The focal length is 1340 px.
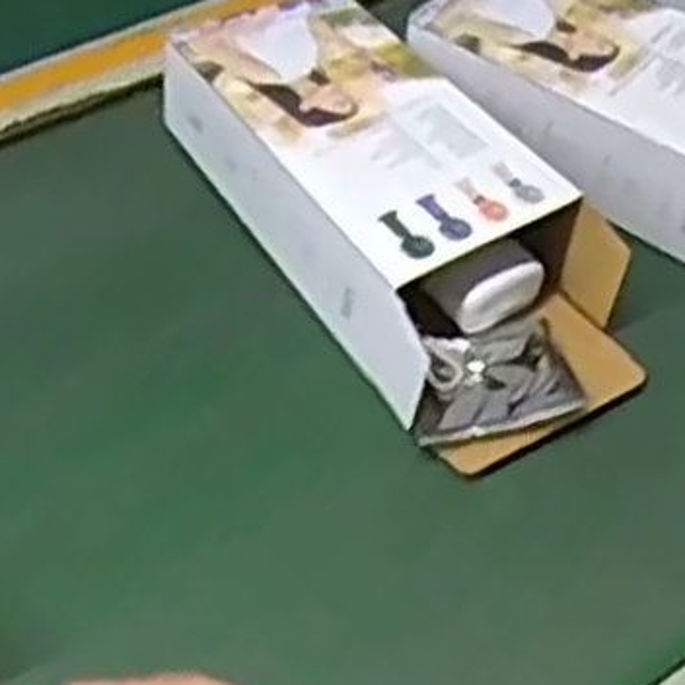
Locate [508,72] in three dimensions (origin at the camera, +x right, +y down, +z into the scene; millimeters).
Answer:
(76, -123, 603)

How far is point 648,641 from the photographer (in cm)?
53.9

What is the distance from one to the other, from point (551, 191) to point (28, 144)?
256 mm

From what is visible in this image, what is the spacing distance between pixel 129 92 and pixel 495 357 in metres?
0.241

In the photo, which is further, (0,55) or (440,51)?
(0,55)

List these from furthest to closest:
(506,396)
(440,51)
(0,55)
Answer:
(0,55) → (440,51) → (506,396)

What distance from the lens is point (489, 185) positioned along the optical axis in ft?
1.821

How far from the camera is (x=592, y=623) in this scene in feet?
1.771

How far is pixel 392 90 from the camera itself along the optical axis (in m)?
0.598

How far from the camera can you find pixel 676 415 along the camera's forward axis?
547 mm

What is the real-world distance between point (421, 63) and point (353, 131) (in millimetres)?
67

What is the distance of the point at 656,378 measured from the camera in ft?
1.794

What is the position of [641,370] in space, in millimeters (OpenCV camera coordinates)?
(124, 12, 547)

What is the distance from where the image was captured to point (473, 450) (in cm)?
51.7

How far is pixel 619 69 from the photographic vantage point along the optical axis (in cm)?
60.7

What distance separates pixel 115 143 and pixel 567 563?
0.286m

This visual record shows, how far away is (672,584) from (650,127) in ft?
0.646

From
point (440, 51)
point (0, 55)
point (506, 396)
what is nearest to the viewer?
point (506, 396)

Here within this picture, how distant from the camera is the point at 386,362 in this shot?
535mm

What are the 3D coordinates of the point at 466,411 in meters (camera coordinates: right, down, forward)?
(0.050, 0.027, 0.533)

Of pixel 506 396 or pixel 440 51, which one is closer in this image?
pixel 506 396

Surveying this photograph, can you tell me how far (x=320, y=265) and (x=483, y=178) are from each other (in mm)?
78
